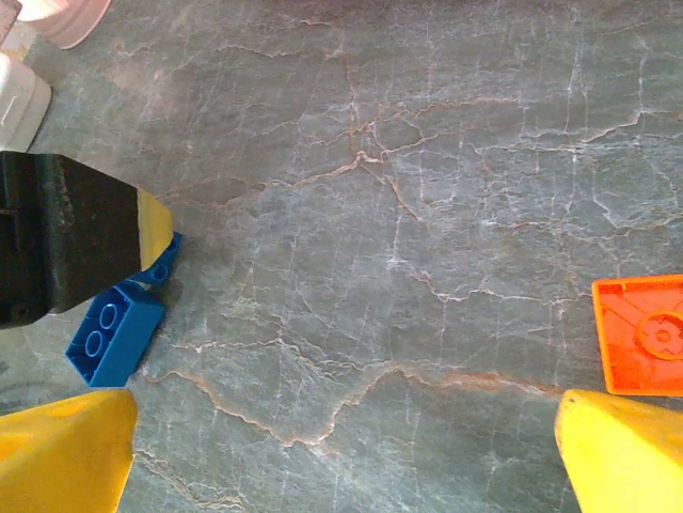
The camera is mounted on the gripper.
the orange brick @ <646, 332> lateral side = Right.
